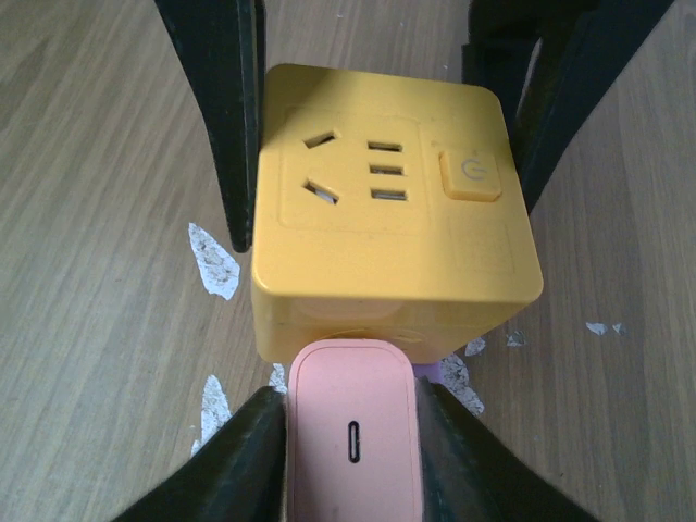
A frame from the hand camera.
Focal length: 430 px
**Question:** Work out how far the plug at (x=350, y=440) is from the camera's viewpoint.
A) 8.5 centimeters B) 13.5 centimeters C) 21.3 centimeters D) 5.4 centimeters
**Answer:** A) 8.5 centimeters

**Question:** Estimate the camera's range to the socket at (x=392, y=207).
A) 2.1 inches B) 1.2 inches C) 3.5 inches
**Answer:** C) 3.5 inches

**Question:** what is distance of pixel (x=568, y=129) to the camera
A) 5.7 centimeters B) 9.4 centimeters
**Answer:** B) 9.4 centimeters

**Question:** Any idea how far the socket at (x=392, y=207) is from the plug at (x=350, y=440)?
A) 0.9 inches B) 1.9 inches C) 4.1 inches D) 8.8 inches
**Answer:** B) 1.9 inches

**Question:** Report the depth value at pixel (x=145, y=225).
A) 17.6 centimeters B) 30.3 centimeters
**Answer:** A) 17.6 centimeters

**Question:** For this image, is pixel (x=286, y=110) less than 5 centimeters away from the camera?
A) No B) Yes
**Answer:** A) No

